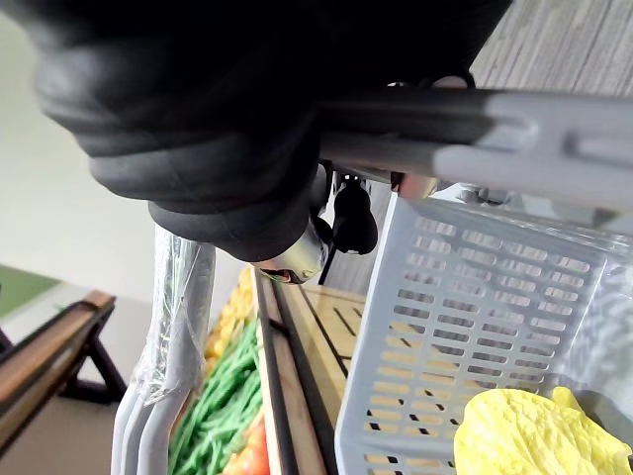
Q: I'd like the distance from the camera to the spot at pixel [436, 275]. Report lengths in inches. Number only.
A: 9.7
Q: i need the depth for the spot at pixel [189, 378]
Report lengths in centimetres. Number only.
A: 9.1
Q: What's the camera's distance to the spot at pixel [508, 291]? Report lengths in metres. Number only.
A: 0.262
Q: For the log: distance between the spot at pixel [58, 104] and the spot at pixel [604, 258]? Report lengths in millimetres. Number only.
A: 387
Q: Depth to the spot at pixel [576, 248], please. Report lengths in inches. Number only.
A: 10.3
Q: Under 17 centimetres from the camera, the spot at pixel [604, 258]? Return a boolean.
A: False
